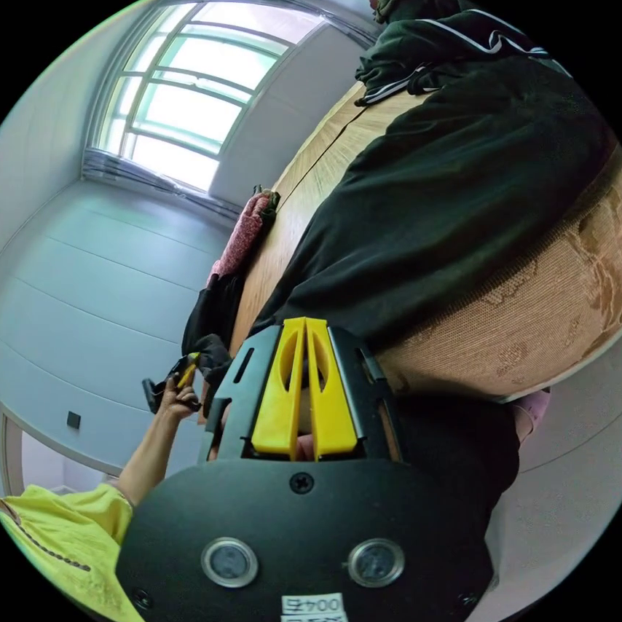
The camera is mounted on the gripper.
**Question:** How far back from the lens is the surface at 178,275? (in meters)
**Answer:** 1.626m.

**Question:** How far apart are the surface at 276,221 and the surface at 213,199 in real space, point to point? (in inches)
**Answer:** 72.9in.

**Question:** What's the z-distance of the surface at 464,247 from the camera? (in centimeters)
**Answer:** 11.1cm.

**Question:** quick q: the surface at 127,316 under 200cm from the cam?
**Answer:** Yes.

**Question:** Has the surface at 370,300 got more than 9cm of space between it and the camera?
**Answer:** Yes.

